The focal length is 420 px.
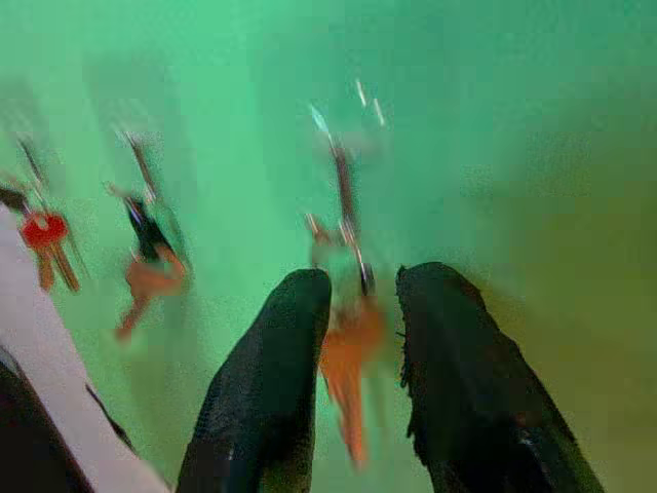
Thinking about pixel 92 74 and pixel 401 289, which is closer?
pixel 401 289

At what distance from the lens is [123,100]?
0.478 feet

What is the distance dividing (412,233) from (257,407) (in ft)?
0.18

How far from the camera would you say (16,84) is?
19.1cm

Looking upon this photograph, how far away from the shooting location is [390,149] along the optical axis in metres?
0.09

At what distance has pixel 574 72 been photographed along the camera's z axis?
0.07 meters

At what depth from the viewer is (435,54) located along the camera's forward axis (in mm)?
80

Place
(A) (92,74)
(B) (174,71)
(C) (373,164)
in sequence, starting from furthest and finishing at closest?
(A) (92,74) > (B) (174,71) > (C) (373,164)

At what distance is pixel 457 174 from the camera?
8.7cm

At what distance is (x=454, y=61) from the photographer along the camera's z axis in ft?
0.26

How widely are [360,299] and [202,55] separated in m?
0.08

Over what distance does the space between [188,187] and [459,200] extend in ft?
0.31

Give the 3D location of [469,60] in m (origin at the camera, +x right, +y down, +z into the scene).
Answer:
(0.026, -0.034, 0.077)

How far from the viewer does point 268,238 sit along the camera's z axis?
0.13 meters

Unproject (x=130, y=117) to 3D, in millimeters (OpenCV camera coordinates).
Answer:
(-71, -44, 147)

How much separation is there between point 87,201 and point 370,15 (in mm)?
170

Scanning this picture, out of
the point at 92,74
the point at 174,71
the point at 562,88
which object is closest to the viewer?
the point at 562,88

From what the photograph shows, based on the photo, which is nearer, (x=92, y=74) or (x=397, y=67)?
(x=397, y=67)

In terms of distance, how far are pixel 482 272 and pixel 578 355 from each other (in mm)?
26

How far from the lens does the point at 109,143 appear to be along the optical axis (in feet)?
0.54

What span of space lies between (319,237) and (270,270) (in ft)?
0.09

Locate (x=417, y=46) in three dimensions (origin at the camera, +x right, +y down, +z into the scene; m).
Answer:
(0.017, -0.038, 0.081)
